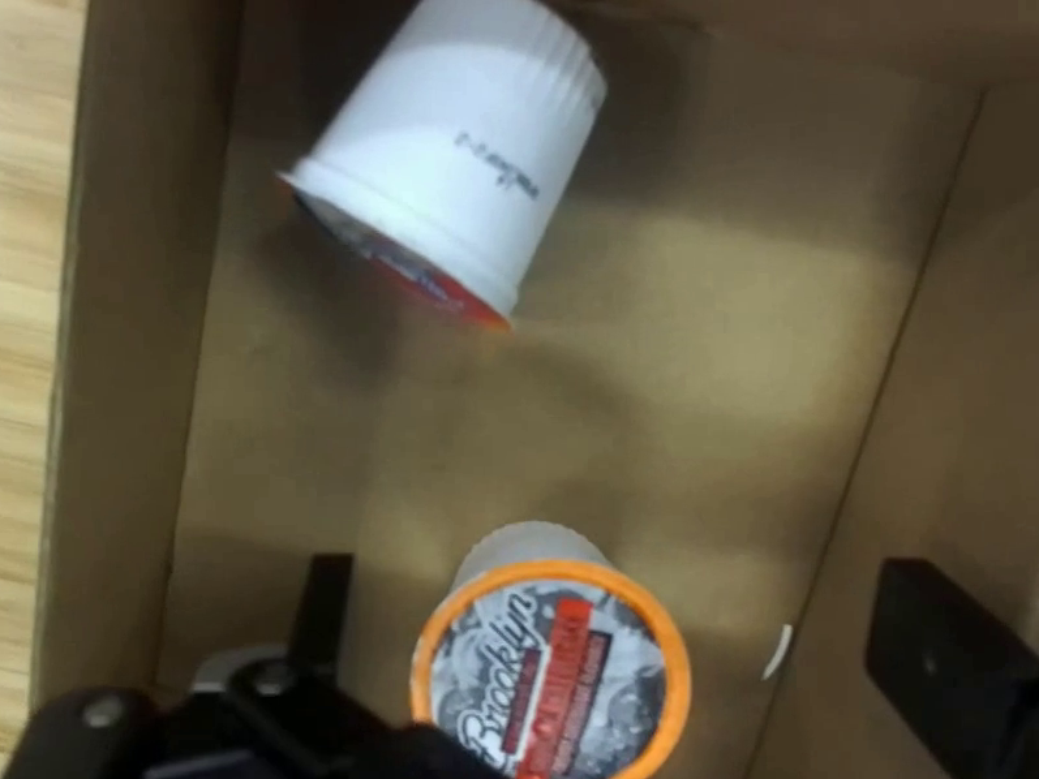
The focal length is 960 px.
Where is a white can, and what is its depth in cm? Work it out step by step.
Pixel: (433, 173)
Edges: (371, 67), (554, 209)
Apparent size = √((554 − 371)² + (209 − 67)²) = 232 px
Physical size ≈ 3.7 cm
Distance from the camera = focal length × physical size ÷ apparent size = 960 × 3.7 ÷ 232 = 15.3 cm
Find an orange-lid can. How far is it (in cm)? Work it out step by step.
Pixel: (549, 655)
Edges: (449, 594), (676, 741)
Apparent size = √((676 − 449)² + (741 − 594)²) = 270 px
Physical size ≈ 5.0 cm
Distance from the camera = focal length × physical size ÷ apparent size = 960 × 5.0 ÷ 270 = 17.8 cm
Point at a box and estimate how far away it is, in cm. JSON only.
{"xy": [891, 340], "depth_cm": 19.8}
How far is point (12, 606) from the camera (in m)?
0.223
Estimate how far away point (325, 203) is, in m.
0.150
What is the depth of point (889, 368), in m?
0.200
